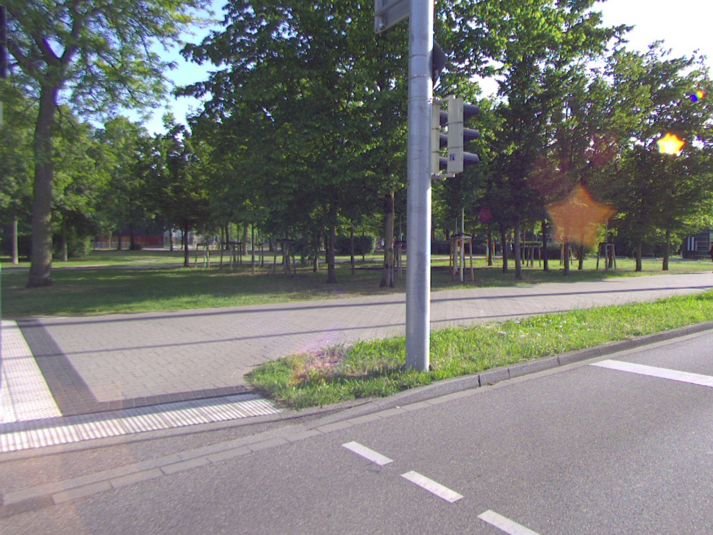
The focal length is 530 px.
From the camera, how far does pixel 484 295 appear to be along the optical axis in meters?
12.2

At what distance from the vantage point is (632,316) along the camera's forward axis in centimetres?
945

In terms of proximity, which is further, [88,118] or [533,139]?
[88,118]

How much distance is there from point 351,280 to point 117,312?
9.05m

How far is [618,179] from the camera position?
2088 cm

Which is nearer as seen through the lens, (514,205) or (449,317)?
(449,317)

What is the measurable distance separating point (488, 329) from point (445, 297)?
3604 mm

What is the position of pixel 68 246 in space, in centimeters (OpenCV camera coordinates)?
(-2095, -153, 4107)

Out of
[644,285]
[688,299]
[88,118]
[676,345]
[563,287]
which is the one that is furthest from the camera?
[88,118]

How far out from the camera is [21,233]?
3945 cm

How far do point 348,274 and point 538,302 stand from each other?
1006cm

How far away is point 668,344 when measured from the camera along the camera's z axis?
25.2ft

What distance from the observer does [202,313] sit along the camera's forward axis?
378 inches

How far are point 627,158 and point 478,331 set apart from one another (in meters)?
23.8

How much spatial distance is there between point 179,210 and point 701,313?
22.8m

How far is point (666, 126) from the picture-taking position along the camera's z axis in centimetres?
2203

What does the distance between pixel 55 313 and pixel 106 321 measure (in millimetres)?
1617

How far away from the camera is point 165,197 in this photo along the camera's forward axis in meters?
28.7

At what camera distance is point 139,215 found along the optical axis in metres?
54.5

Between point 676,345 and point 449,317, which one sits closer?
point 676,345

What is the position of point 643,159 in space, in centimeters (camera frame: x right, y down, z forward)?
(1271, -458, 2213)

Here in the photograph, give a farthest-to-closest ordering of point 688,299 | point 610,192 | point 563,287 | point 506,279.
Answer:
1. point 610,192
2. point 506,279
3. point 563,287
4. point 688,299

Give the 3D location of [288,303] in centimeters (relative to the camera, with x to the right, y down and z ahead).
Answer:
(-133, 68, 1076)
